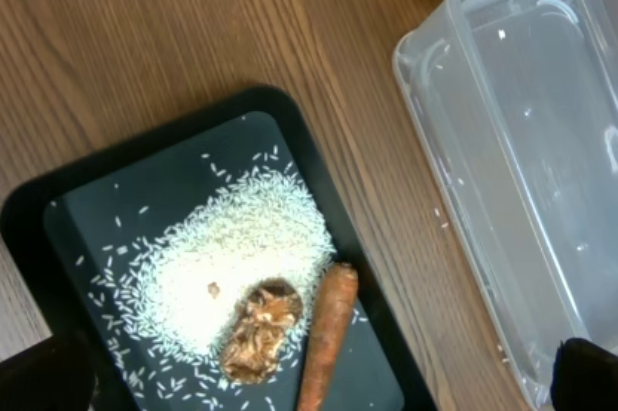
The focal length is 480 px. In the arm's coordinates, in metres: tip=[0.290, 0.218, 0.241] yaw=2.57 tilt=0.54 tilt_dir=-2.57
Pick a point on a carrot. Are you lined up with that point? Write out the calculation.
Carrot: at (339, 282)
Going straight down, the gripper lands at: (238, 246)
Offset right in the picture ≈ 0.066 m
Offset up in the picture ≈ -0.023 m
Picture right, in the arm's axes = (cos(yaw), sin(yaw)) = (cos(2.57), sin(2.57)) = (-0.841, 0.541)
Picture up, in the arm's axes = (-sin(yaw), cos(yaw)) = (-0.541, -0.841)
Move = offset right · picture right + offset up · picture up = 0.066 · (-0.841, 0.541) + (-0.023) · (-0.541, -0.841) = (-0.043, 0.055) m
New position = tip + move = (0.290, 0.218) + (-0.043, 0.055) = (0.247, 0.273) m
Distance to move = √((-0.043)² + 0.055²) = 0.070 m
Lined up (within 0.02 m)? 0.070 ≥ 0.02, so no
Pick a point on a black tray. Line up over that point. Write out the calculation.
Black tray: at (153, 172)
Going straight down, the gripper lands at: (238, 246)
Offset right in the picture ≈ -0.056 m
Offset up in the picture ≈ 0.051 m
Picture right, in the arm's axes = (cos(yaw), sin(yaw)) = (cos(2.57), sin(2.57)) = (-0.841, 0.541)
Picture up, in the arm's axes = (-sin(yaw), cos(yaw)) = (-0.541, -0.841)
Move = offset right · picture right + offset up · picture up = -0.056 · (-0.841, 0.541) + 0.051 · (-0.541, -0.841) = (0.020, -0.073) m
New position = tip + move = (0.290, 0.218) + (0.020, -0.073) = (0.310, 0.145) m
Distance to move = √(0.020² + (-0.073)²) = 0.076 m
Lined up before moving (within 0.02 m)? 0.076 ≥ 0.02, so no
